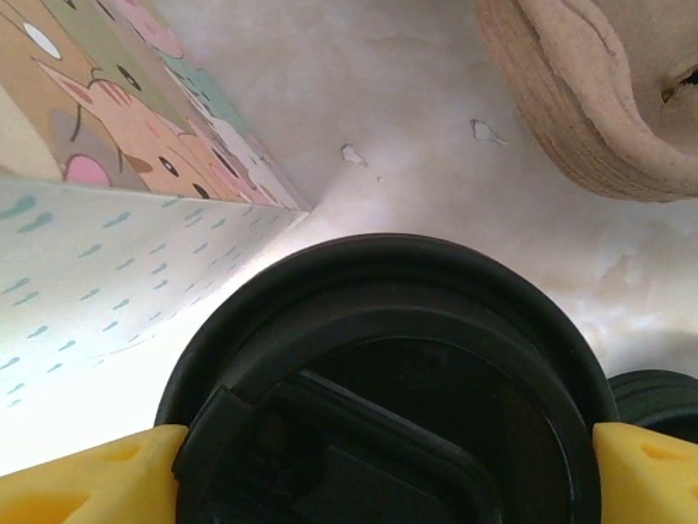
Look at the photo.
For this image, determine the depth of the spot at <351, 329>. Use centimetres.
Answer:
The camera sees the spot at <351, 329> at a depth of 8.4 cm.
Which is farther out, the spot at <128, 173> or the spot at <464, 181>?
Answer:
Between the spot at <128, 173> and the spot at <464, 181>, the more distant from the lens is the spot at <464, 181>.
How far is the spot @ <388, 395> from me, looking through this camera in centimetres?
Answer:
The z-distance from the camera to the spot @ <388, 395> is 8.9 cm.
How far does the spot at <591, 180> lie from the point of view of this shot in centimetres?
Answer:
The range from the camera to the spot at <591, 180> is 15.5 cm.
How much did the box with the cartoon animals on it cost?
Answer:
Can't tell from the photo
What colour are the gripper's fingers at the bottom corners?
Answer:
Yellow
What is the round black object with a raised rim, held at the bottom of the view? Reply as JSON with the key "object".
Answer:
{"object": "a lid, like the one on a takeaway cup"}
